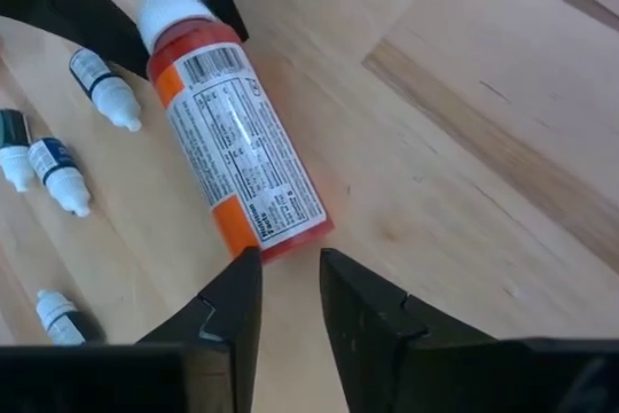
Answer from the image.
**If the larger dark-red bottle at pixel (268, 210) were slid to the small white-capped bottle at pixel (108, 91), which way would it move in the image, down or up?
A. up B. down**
A. up

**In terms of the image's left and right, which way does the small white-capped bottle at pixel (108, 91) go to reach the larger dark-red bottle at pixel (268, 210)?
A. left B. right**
B. right

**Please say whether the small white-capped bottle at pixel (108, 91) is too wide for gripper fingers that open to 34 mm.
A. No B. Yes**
A. No

